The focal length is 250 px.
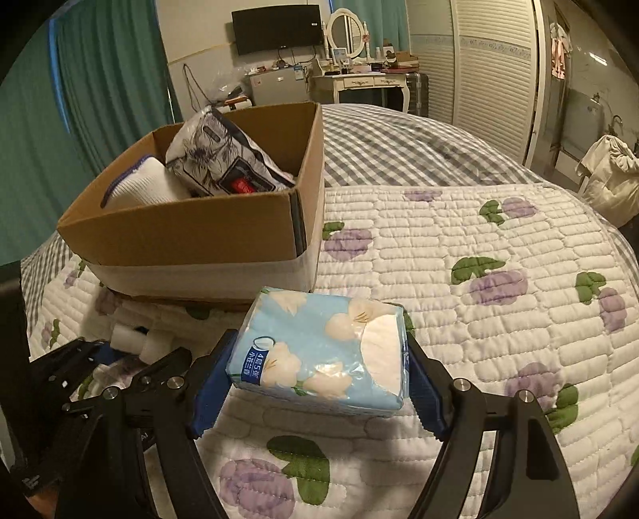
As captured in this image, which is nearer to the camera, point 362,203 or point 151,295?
point 151,295

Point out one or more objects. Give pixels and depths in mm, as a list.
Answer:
- floral-print plastic pack (224, 156): 141 mm

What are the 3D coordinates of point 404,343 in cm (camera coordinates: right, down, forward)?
(3.6, 3.1, 9.5)

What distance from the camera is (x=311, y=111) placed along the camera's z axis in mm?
219

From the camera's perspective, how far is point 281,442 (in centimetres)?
11.7

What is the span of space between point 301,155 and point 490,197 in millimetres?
212

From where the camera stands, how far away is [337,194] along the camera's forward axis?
0.282m

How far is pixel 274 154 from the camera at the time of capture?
0.256 metres

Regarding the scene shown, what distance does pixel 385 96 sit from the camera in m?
1.880

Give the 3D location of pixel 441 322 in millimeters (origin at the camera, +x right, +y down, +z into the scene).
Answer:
(84, 37, 152)

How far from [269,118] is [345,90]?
1.788 m

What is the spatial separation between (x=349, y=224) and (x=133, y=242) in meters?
0.194

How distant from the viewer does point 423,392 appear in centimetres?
7.6

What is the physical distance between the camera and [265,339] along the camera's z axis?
9.8 centimetres

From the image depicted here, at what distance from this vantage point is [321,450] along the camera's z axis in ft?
0.363

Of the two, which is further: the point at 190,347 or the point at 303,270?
the point at 190,347

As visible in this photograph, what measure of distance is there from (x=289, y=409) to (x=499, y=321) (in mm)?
147

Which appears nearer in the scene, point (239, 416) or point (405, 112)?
point (239, 416)
